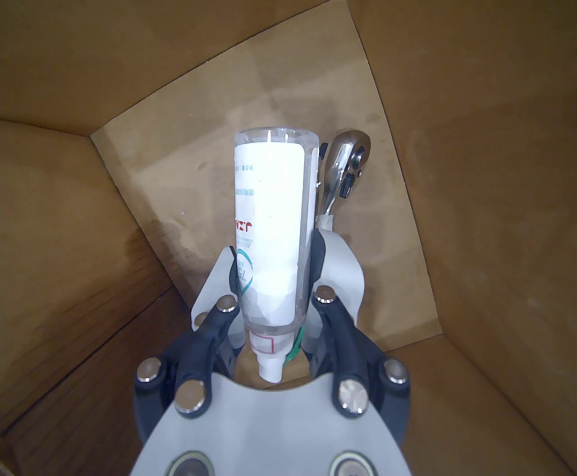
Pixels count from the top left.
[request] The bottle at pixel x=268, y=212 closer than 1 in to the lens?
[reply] no
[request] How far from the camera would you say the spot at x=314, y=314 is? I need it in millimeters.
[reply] Somewhere near 87 mm.
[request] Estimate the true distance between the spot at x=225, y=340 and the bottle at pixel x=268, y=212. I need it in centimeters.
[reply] Approximately 5.2 cm.
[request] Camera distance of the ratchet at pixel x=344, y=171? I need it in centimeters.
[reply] The camera is 13.4 cm from the ratchet at pixel x=344, y=171.
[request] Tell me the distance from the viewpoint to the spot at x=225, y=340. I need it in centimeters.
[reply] About 8.1 cm from the camera.
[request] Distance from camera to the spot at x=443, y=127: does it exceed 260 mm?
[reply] no
